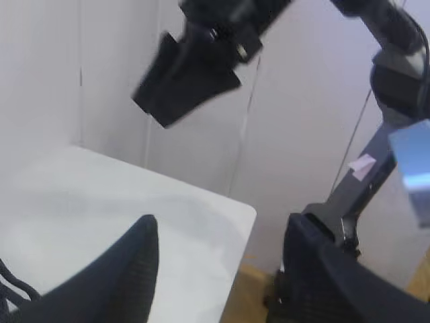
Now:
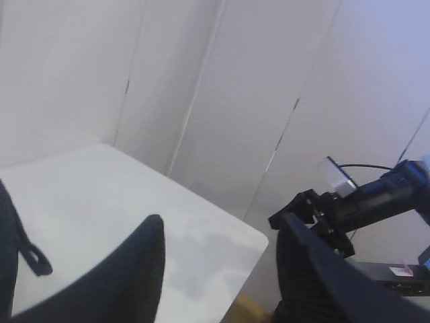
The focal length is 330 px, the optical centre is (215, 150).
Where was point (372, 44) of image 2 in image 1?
out of view
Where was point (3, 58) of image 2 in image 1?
out of view
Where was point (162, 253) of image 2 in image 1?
on the gripper
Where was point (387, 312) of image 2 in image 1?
on the gripper
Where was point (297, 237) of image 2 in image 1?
on the gripper
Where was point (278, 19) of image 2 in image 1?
out of view
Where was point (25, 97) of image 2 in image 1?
out of view
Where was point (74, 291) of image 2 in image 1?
on the gripper
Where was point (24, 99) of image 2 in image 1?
out of view
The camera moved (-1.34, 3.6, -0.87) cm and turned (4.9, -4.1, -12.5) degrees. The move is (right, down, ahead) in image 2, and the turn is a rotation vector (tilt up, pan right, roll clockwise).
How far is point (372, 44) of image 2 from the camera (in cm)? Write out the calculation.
Same point in image 1: out of view, so can't triangulate
Depth by eye ≈ 96.1 cm
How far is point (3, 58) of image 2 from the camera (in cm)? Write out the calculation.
Same point in image 1: out of view, so can't triangulate
Depth by eye ≈ 56.5 cm
